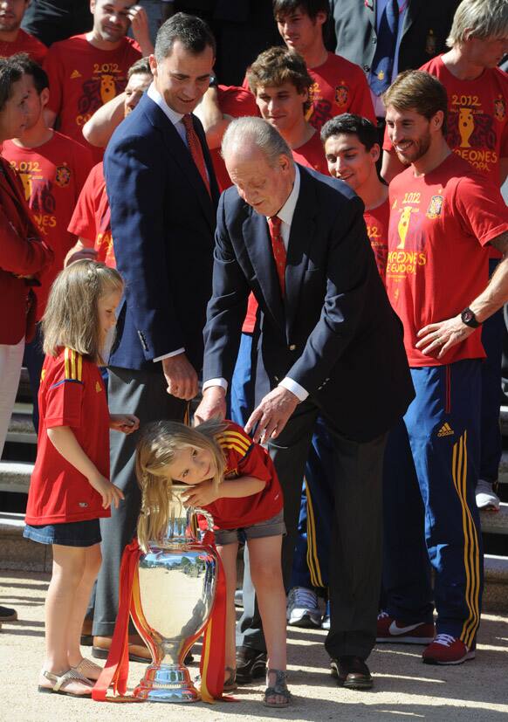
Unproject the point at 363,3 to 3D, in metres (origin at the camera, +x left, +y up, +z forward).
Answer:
(-0.54, 1.76, 11.84)

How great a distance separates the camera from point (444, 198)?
8515 mm

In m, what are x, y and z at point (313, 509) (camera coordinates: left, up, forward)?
(-0.23, -0.58, 9.35)

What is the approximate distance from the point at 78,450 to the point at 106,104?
3559 millimetres

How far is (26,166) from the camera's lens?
10.4 m

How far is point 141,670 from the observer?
797 centimetres

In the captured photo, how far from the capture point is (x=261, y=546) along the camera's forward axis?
24.1 ft

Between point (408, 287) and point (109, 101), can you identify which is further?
point (109, 101)

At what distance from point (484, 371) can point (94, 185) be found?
1.93 meters

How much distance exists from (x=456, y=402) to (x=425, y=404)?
11 cm

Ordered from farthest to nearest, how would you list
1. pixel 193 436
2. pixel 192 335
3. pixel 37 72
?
1. pixel 37 72
2. pixel 192 335
3. pixel 193 436

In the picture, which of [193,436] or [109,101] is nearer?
[193,436]

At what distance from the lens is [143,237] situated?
7934mm

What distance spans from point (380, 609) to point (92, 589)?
138cm

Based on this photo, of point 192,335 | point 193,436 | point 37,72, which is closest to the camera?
point 193,436

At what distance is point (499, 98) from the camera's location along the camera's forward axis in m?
10.7

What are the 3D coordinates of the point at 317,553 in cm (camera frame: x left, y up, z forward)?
(-25, -75, 938)

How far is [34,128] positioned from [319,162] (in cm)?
141

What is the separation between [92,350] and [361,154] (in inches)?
81.9

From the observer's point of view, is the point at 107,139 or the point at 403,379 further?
the point at 107,139

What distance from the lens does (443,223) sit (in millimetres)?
8515

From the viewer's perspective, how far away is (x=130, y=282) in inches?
313

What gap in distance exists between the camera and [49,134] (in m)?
10.6
